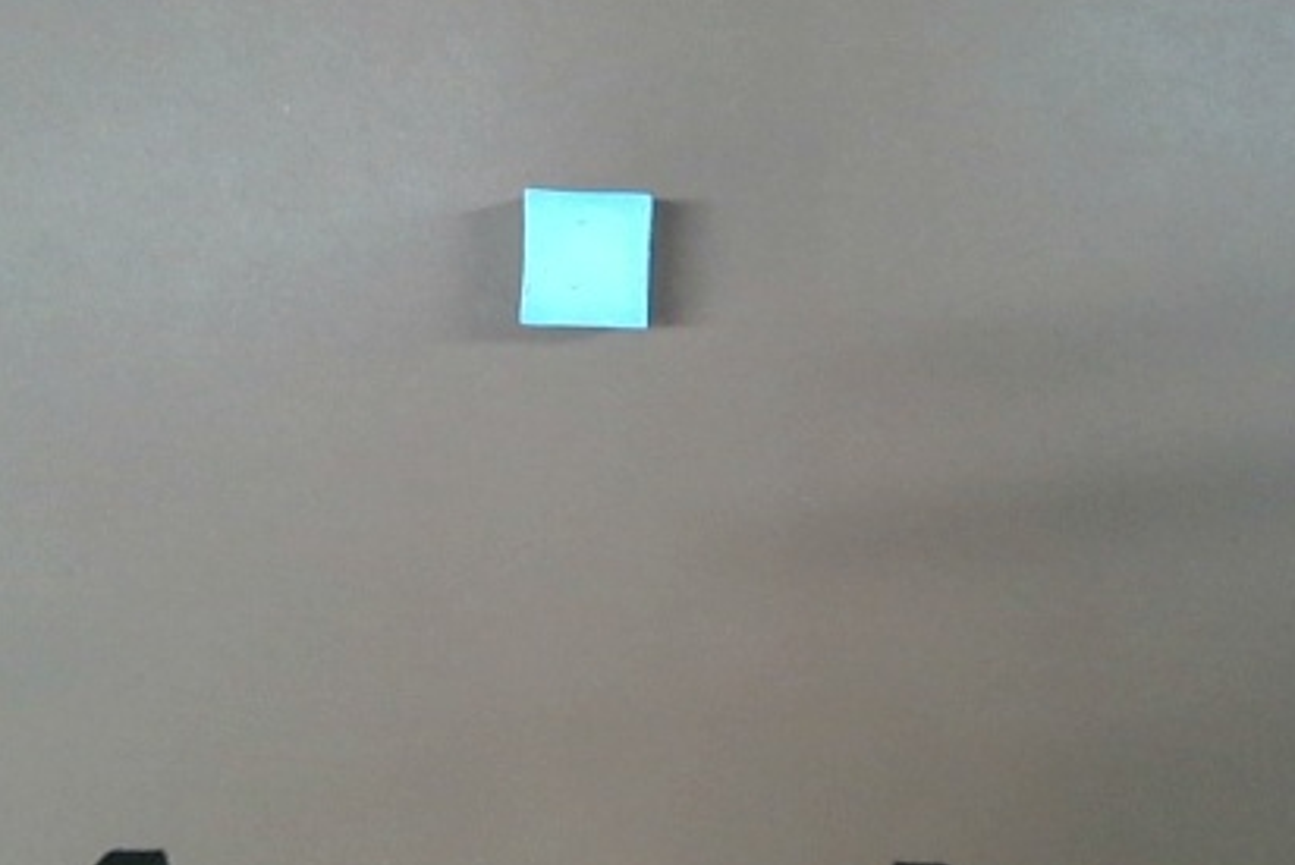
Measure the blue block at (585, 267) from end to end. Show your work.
Real size ≈ 5.9 cm
Edge pixels: (584, 324), (588, 192)
Size in pixels = √((588 − 584)² + (324 − 192)²) = 132 px
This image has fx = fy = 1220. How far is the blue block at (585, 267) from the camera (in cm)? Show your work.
Depth = focal length × real size ÷ size in pixels = 1220 × 5.9 ÷ 132 = 54.5 cm
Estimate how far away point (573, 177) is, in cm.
60.6
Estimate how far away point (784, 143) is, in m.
0.60
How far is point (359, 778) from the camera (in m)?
0.66
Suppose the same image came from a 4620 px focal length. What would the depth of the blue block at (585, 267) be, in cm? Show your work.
Depth = focal length × real size ÷ size in pixels = 4620 × 5.9 ÷ 132 = 206.5 cm
